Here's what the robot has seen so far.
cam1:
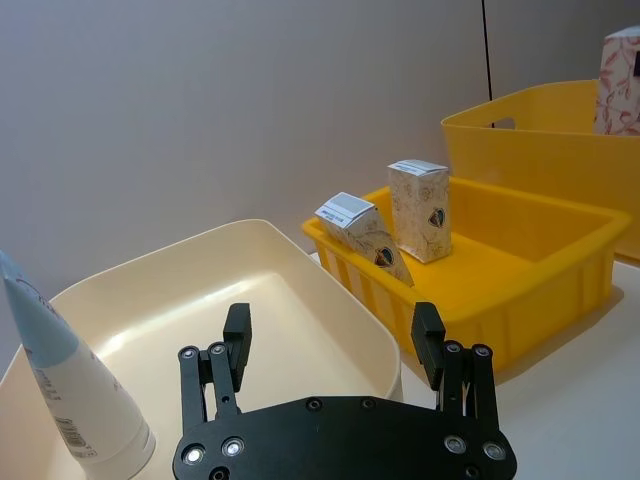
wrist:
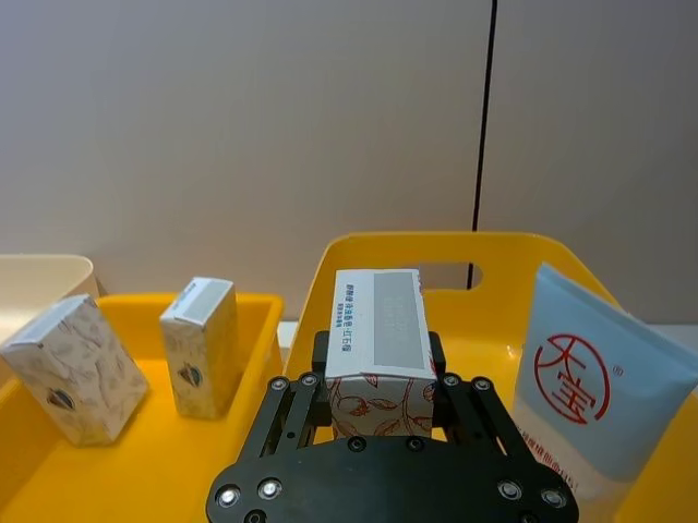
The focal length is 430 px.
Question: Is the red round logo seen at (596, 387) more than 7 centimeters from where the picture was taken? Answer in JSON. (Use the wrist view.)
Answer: {"answer": true}

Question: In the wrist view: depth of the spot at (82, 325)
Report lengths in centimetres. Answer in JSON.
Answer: {"answer_cm": 31.7}

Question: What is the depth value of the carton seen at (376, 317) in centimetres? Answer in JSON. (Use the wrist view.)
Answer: {"answer_cm": 15.6}

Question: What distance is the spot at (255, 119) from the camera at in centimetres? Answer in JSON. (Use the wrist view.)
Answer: {"answer_cm": 38.5}

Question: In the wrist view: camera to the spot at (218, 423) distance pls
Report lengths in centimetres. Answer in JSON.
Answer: {"answer_cm": 34.7}

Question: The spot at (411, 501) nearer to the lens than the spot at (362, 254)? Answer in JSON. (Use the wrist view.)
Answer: {"answer": true}

